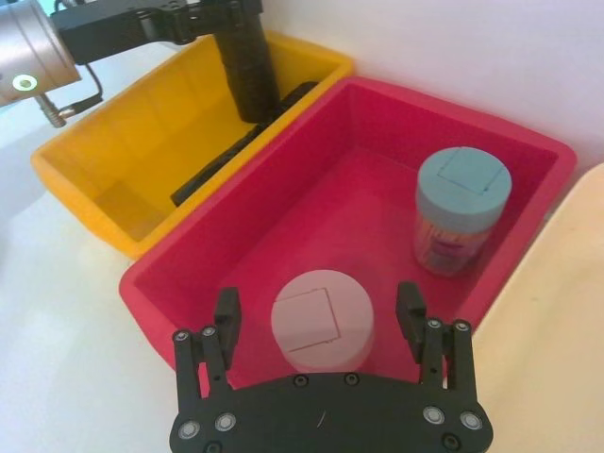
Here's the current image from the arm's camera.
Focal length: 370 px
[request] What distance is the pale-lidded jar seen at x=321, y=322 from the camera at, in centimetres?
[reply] 18 cm.
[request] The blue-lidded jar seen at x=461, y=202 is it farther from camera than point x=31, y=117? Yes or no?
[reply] No.
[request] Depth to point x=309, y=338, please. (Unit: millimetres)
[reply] 174 mm.
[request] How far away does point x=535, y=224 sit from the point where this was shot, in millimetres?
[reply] 201 mm.
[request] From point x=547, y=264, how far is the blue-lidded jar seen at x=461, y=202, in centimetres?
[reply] 11 cm.
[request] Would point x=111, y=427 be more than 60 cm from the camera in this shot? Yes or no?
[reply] No.
